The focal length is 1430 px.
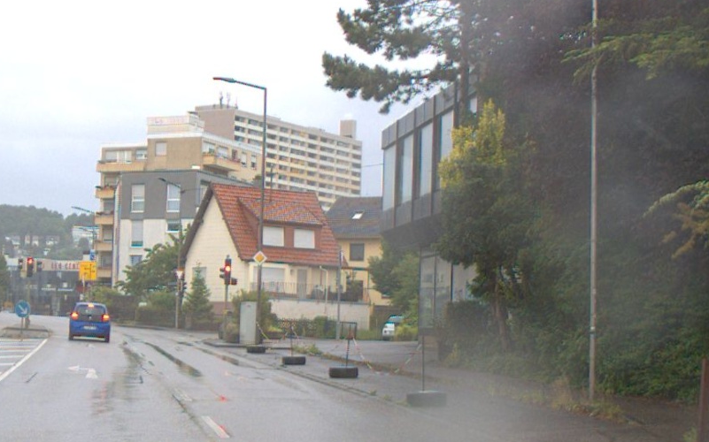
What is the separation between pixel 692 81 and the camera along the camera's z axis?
20.9 meters

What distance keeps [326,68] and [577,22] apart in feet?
49.5

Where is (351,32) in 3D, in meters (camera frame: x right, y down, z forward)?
(-0.09, -4.26, 34.50)

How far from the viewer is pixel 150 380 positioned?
26367 millimetres

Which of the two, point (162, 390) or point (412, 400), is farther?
point (162, 390)

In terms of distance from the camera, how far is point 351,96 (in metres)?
38.0

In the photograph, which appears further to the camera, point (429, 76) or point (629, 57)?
point (429, 76)

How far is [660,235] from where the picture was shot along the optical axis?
69.2 feet

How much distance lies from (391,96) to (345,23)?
3261mm

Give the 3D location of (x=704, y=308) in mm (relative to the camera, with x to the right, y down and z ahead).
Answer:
(4966, 1207, 21242)

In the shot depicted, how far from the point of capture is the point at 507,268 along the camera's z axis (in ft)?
111

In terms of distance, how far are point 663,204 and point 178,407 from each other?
7.46 metres

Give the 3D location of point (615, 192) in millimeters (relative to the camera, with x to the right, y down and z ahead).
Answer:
(4132, -422, 23655)

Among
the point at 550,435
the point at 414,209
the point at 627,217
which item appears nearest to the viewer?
the point at 550,435

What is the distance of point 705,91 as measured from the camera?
70.8ft

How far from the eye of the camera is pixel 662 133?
71.2 feet

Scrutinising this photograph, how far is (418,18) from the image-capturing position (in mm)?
36024

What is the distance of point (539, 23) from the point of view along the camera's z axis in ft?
75.3

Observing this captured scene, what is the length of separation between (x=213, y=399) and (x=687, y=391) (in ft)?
24.1

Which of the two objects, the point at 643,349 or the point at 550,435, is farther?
the point at 643,349

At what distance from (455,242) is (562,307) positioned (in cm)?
260

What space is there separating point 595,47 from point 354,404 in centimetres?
613

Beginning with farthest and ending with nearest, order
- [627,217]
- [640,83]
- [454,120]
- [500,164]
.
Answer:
[454,120] → [500,164] → [627,217] → [640,83]
